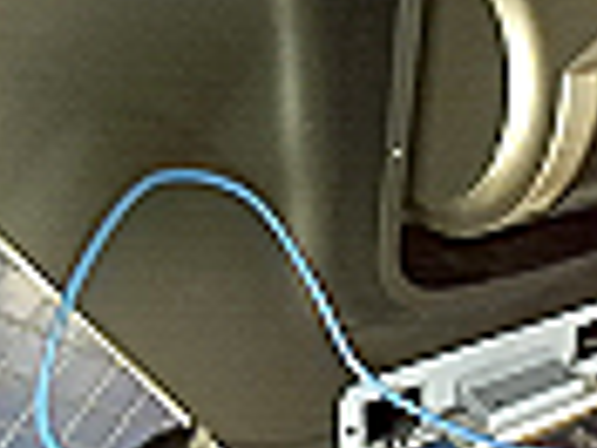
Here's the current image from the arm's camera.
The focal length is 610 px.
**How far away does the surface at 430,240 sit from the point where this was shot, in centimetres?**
32.8 centimetres

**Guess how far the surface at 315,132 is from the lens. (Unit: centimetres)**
25.6 centimetres

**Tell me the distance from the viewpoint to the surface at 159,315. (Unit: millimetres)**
254 millimetres

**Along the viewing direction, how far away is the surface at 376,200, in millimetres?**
256 millimetres

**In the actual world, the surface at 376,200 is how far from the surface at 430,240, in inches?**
3.3 inches

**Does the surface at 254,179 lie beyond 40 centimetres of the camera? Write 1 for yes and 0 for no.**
0

